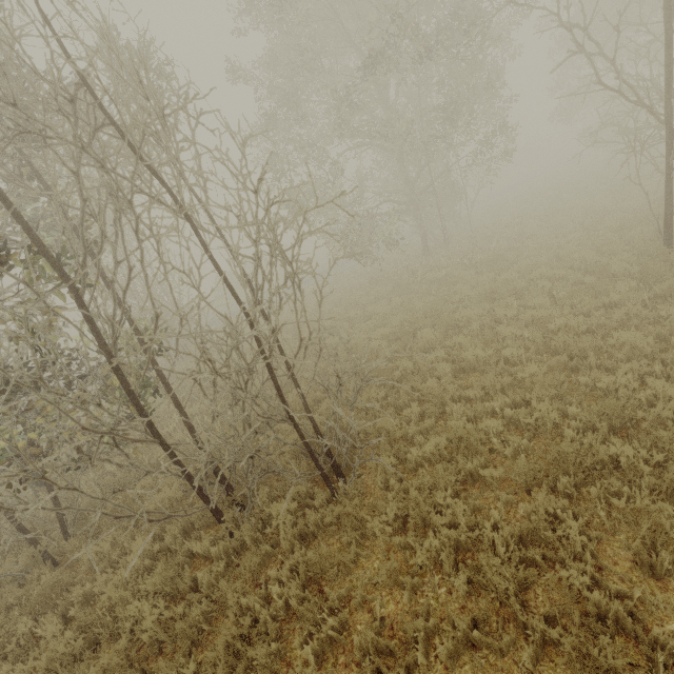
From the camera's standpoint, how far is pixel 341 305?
594 inches

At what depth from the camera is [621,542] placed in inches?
148

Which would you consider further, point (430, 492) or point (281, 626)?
point (430, 492)

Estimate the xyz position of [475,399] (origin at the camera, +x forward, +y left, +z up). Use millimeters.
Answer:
(6668, -2740, -1240)

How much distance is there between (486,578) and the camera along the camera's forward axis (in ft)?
11.3

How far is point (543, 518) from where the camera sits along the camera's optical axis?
3.88 m

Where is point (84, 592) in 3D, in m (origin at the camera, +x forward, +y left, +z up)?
(5.67, 4.24, -4.30)

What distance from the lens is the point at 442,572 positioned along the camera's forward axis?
4.20 metres

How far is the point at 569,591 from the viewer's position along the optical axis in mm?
3398

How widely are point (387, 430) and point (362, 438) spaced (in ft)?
2.23

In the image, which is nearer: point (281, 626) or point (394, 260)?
point (281, 626)

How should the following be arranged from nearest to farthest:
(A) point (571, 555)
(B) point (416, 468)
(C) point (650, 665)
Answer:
1. (C) point (650, 665)
2. (A) point (571, 555)
3. (B) point (416, 468)

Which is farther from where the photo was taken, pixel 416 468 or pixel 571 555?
pixel 416 468

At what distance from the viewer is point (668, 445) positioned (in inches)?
159

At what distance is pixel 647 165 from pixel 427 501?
76.6 feet

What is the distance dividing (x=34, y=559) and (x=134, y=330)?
5320 mm

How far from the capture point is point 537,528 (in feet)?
13.4

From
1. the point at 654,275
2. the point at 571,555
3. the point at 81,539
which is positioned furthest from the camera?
the point at 654,275

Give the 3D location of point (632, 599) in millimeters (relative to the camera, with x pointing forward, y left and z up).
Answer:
(3236, -2837, -2523)

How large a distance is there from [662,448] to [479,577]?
2978 mm

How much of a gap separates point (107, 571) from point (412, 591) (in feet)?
16.9

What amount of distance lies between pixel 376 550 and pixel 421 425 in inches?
92.0

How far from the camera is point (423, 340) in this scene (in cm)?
913
